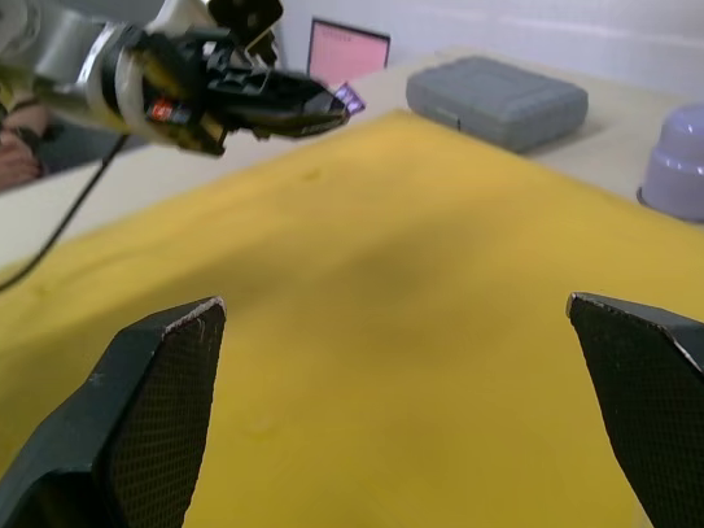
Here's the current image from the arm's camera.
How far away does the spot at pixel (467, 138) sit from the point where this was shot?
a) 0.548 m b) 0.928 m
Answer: a
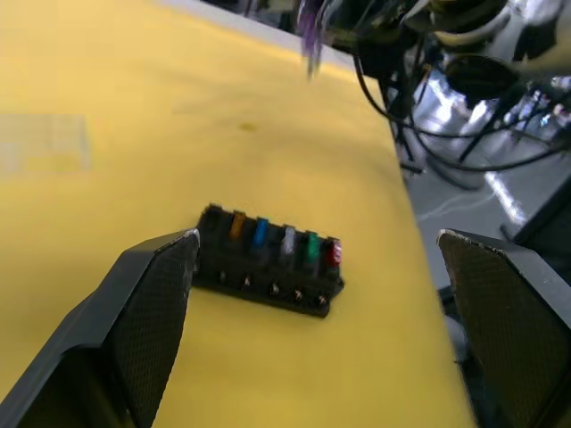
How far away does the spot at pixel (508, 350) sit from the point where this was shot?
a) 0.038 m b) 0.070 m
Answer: b
